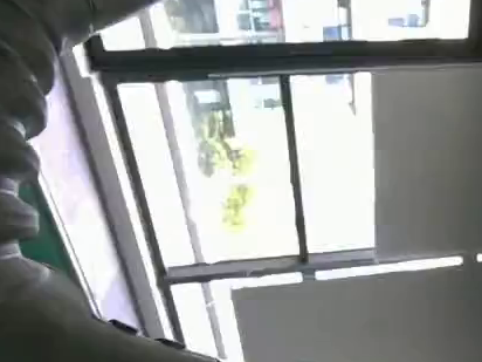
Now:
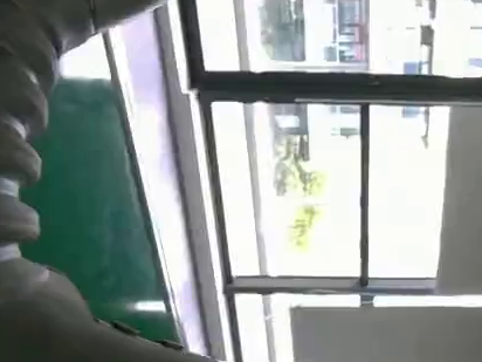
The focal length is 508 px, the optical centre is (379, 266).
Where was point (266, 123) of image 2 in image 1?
[182, 101]
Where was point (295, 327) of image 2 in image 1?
[239, 311]
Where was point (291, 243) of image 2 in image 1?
[226, 224]
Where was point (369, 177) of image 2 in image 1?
[297, 150]
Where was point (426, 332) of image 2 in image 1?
[371, 301]
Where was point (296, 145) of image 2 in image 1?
[220, 122]
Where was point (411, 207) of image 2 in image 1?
[343, 178]
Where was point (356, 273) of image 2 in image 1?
[295, 251]
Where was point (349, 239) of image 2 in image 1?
[284, 216]
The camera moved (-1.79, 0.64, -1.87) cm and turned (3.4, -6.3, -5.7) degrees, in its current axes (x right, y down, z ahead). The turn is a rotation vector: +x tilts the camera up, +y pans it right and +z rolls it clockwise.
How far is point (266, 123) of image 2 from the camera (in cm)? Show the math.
Same point in image 1: (182, 101)
Lens distortion: small
With the camera's turn undone = (182, 101) rotated by (-3.4, 6.3, 5.7) degrees = (261, 124)
Parallax in x = 261 − 266 = -5 px, too small to triangulate
Depth ≈ 208.7 cm
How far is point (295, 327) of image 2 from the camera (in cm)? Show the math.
Same point in image 1: (239, 311)
Lens distortion: small
With the camera's turn undone = (239, 311) rotated by (-3.4, 6.3, 5.7) degrees = (292, 329)
Parallax in x = 292 − 295 = -3 px, too small to triangulate
Depth ≈ 245.6 cm
